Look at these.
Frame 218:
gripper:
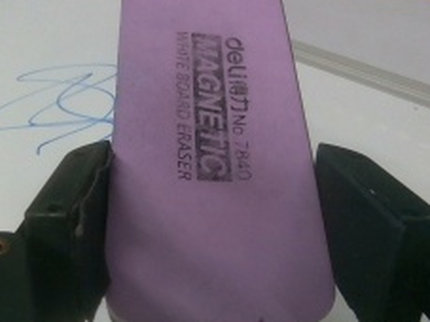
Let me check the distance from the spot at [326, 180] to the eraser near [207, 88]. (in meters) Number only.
0.037

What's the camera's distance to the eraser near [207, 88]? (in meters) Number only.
0.106

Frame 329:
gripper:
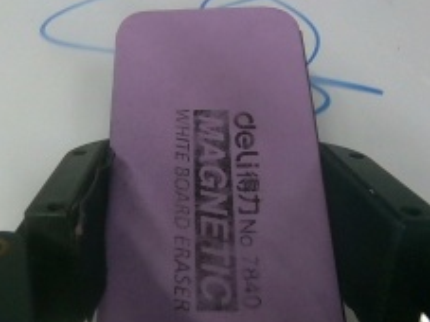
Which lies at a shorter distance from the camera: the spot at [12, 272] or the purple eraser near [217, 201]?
spot at [12, 272]

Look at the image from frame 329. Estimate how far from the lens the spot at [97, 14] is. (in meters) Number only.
0.149

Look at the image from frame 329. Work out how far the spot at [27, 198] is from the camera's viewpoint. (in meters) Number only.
0.121

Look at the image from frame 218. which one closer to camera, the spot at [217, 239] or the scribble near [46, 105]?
spot at [217, 239]

